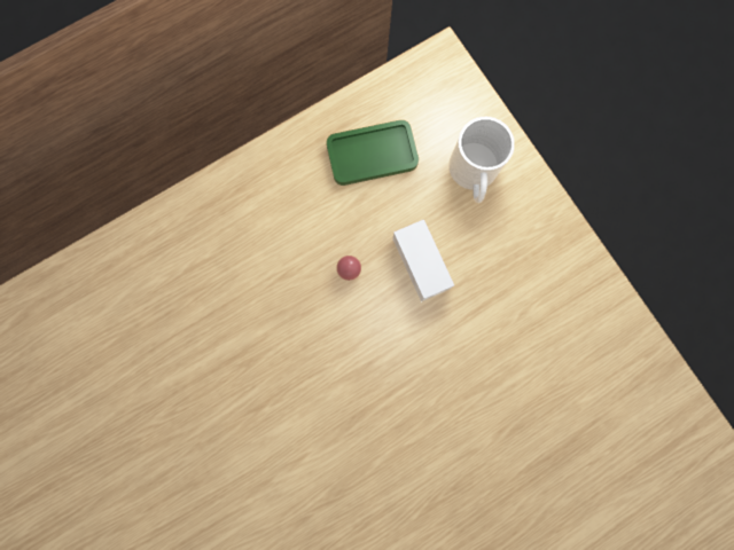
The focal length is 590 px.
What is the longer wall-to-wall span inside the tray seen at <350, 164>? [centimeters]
Around 13 cm.
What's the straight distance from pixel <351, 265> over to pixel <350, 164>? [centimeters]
Around 18 cm.
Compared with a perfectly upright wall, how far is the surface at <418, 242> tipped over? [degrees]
Around 90 degrees.
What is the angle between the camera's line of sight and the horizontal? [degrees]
Around 81 degrees.
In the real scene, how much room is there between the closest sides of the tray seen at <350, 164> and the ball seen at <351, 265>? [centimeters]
Around 12 cm.
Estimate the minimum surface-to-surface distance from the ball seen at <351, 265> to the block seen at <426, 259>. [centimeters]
Around 7 cm.
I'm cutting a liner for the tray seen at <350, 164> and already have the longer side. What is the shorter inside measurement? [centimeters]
Around 7 cm.
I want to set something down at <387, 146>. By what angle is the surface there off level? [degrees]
Around 0 degrees.
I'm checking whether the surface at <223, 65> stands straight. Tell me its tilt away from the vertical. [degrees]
Around 0 degrees.
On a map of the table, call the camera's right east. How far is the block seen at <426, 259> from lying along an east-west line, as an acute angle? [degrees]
Around 66 degrees.
